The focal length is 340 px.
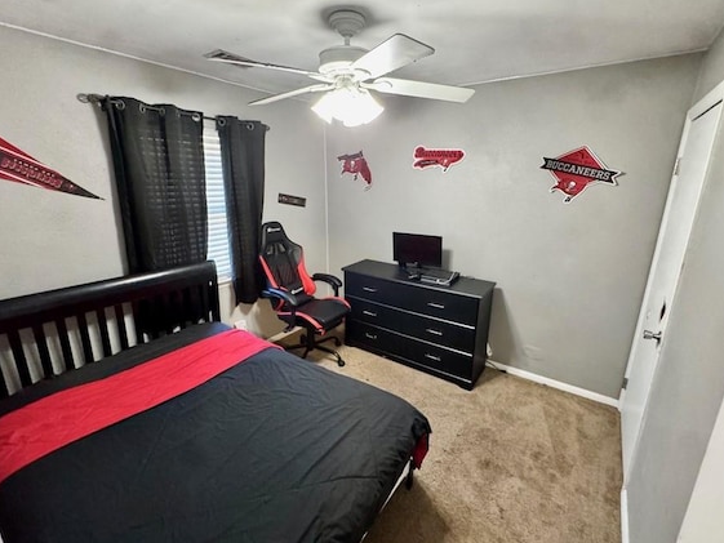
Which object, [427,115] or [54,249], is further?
[427,115]

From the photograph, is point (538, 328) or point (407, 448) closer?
point (407, 448)

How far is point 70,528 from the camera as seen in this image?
1.21 meters

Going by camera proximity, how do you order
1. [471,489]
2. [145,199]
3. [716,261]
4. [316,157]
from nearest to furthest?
[716,261] → [471,489] → [145,199] → [316,157]

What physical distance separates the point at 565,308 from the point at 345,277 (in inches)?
74.2

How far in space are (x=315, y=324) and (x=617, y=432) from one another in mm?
2312

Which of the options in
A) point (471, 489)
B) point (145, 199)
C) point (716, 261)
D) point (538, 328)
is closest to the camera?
point (716, 261)

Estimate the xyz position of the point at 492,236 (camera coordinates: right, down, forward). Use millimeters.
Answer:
(1105, -297, 2857)

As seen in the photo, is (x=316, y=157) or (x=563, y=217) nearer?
(x=563, y=217)

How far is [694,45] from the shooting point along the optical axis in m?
1.81

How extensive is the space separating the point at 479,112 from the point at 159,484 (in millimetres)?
3027

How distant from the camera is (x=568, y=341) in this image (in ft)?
8.79

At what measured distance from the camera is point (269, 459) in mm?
1473

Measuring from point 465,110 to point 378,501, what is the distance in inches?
108

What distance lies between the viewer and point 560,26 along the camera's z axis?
5.40 feet

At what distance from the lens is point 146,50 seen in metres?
2.13

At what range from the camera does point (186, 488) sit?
4.47 ft

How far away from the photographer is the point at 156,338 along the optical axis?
8.31ft

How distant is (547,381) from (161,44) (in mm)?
3621

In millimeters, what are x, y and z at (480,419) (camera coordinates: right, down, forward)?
(858, 1063, 2464)

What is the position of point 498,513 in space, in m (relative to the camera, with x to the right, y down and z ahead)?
(0.72, 1.26, 1.79)

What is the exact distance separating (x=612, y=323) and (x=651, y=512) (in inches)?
58.3

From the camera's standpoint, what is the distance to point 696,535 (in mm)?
887
